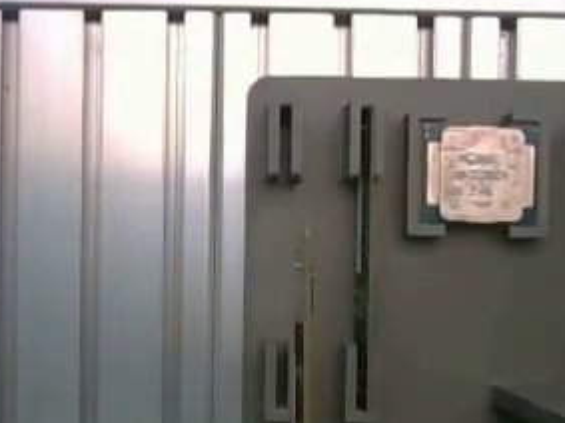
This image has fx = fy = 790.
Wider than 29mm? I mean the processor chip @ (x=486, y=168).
Yes
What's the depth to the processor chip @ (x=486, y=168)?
35.7cm
